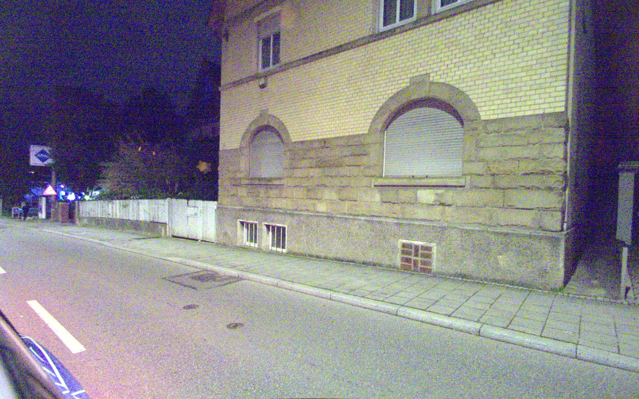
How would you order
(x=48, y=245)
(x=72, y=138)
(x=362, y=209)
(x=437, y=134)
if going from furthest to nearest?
(x=72, y=138) → (x=48, y=245) → (x=362, y=209) → (x=437, y=134)

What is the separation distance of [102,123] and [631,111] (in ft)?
116

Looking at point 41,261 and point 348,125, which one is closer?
point 348,125

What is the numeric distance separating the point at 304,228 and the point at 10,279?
6.03 meters

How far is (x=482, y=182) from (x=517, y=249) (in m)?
1.18

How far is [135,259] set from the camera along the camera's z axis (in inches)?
347

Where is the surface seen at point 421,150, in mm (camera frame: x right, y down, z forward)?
(2125, -922, 6610)

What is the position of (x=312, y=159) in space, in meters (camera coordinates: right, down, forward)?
(-0.07, -0.94, 8.24)

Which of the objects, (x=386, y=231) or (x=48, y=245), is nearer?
(x=386, y=231)

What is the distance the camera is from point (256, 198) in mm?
9666

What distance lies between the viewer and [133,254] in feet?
31.8

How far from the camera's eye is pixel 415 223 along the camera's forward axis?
640 centimetres

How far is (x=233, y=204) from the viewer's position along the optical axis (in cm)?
1041

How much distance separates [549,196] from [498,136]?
1.19 metres

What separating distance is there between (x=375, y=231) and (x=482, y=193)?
7.26 ft

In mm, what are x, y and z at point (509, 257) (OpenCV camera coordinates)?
(3123, 922, 5334)

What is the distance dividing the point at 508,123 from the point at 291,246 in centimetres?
549

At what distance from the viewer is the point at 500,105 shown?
5.48m

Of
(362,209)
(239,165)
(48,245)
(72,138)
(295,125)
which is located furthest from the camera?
(72,138)

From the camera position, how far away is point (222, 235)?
35.3ft

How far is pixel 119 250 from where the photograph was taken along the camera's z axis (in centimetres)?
1076

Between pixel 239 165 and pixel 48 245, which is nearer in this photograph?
pixel 239 165

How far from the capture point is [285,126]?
8875 millimetres
